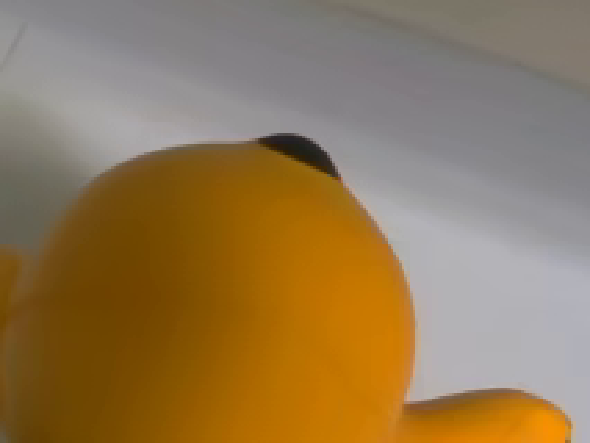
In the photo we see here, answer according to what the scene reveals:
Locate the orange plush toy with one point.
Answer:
[209,364]

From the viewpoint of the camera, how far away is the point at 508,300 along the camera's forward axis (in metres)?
0.230

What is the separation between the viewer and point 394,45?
0.265 meters

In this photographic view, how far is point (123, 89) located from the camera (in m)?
0.237

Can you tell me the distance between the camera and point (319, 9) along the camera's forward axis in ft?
0.874

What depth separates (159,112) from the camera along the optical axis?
23.6 centimetres

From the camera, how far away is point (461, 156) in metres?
0.250

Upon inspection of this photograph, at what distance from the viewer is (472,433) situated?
13.0 cm

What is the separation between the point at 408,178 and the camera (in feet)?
0.795
